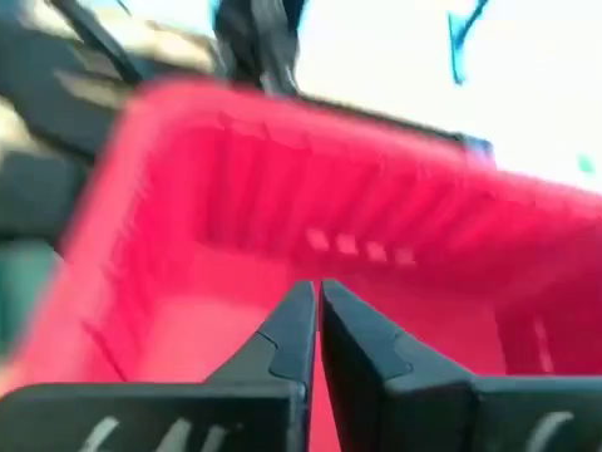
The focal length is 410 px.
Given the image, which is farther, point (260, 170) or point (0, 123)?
point (0, 123)

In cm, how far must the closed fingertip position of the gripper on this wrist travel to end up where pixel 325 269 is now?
36.8

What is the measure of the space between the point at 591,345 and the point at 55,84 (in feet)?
2.207

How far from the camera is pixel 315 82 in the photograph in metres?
0.635

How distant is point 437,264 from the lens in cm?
45.9

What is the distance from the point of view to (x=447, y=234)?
0.410m

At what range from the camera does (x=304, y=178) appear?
0.356m

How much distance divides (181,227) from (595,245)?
0.394m

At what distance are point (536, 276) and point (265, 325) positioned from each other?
18.25 inches

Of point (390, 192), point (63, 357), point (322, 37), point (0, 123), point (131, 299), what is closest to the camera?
point (63, 357)

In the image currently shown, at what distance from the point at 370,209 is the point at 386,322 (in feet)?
1.022

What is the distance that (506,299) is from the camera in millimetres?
495

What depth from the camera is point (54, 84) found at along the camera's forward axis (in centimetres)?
50.1

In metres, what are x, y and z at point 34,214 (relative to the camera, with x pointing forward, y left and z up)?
(0.371, 0.252, 0.011)

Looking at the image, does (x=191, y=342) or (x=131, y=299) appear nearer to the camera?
(x=131, y=299)

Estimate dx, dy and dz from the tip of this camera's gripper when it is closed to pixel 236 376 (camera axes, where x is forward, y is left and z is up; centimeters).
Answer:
(-5.0, 1.5, -0.3)

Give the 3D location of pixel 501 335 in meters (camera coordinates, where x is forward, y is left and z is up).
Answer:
(0.494, -0.238, -0.131)

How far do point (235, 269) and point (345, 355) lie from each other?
0.378m

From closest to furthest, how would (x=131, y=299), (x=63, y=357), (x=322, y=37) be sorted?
(x=63, y=357), (x=131, y=299), (x=322, y=37)

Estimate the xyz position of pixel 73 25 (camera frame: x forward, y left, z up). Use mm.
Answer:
(479, 278, 244)

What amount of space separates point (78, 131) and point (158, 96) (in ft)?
0.800

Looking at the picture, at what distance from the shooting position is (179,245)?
0.405 metres

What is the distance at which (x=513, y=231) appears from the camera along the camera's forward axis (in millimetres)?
398

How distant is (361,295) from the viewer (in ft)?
1.555

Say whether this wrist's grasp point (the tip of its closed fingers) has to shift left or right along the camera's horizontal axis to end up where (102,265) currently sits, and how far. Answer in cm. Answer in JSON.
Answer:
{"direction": "left", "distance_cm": 11.4}

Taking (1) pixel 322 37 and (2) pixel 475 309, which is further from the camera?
(1) pixel 322 37

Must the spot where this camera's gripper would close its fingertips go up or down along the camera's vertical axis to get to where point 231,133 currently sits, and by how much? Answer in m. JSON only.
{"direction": "up", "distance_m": 0.091}
